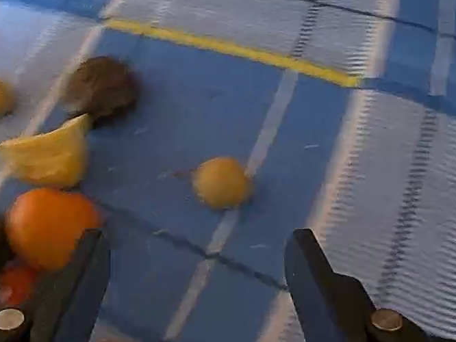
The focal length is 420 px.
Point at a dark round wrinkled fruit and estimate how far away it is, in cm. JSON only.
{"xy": [100, 90], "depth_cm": 21.9}
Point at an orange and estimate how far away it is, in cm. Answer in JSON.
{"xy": [47, 220], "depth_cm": 17.2}
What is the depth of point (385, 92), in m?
0.201
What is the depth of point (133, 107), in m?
0.235
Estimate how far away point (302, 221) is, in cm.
18.1
